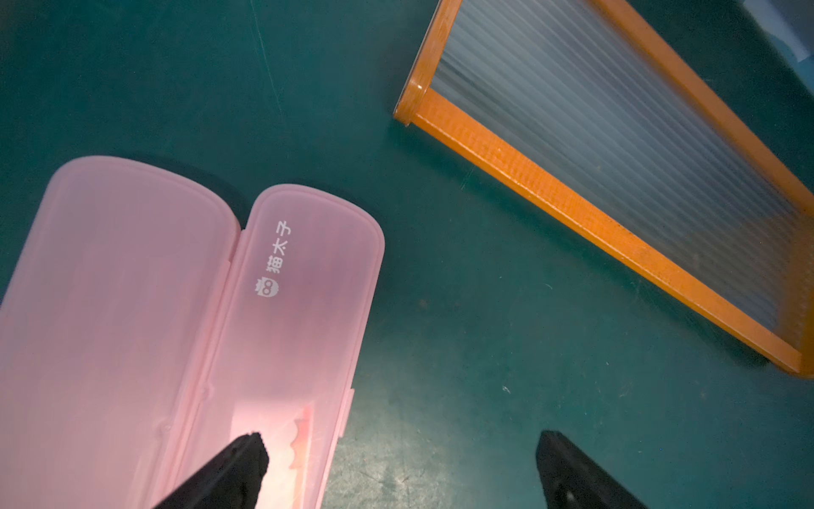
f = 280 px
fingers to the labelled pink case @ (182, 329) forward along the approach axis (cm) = 5.4
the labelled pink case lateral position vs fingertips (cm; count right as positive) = -10.9
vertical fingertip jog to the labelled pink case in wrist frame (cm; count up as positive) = 0.2
